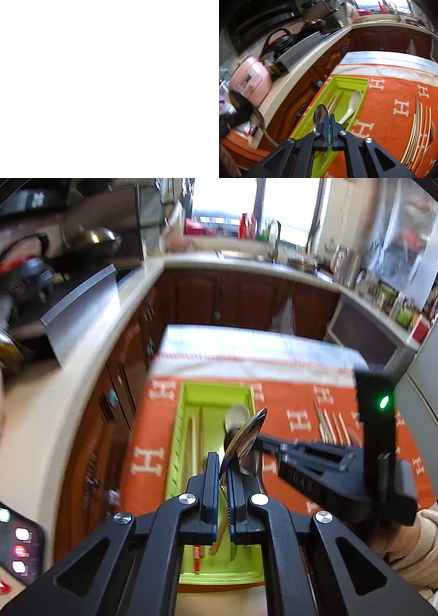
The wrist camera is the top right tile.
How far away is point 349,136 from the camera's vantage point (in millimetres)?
69

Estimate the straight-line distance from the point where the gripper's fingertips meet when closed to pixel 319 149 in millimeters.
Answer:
69

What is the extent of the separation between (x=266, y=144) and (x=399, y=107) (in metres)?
0.448

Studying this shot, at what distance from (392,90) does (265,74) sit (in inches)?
18.31

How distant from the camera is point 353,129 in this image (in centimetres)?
16.6

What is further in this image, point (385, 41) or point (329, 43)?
point (385, 41)

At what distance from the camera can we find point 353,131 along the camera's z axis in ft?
0.530

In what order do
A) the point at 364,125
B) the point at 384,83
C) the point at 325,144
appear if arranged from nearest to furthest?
the point at 325,144
the point at 364,125
the point at 384,83

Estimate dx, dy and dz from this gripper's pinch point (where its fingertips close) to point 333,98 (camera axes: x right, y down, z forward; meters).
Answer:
(0.013, -0.024, 0.112)

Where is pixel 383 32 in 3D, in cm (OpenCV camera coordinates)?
(56.4, -63.4, 54.9)

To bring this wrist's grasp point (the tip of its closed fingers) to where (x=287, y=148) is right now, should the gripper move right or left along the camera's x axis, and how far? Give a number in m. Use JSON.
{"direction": "left", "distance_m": 0.036}

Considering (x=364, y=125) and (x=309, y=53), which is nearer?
(x=364, y=125)

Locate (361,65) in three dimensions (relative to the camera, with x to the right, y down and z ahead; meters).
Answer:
(0.125, -0.113, 0.294)

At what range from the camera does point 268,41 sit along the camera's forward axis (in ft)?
1.019

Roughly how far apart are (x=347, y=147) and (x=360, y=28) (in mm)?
1000

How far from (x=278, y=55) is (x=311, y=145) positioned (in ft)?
1.535

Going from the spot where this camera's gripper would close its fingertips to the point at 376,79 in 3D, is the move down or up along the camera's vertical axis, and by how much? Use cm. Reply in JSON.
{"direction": "up", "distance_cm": 8.1}

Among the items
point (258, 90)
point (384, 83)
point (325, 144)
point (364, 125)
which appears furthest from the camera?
point (258, 90)

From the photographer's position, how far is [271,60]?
318mm

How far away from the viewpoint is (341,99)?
0.230m

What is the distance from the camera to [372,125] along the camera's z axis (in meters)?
0.152

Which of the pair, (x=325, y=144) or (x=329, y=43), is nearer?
(x=325, y=144)

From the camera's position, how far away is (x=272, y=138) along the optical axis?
0.249 metres

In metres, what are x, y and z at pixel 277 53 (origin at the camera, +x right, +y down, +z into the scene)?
(-0.277, -0.220, 0.348)

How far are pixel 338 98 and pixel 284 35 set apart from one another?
1.690ft

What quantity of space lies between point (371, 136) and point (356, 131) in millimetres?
34

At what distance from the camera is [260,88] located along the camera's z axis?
0.264 meters
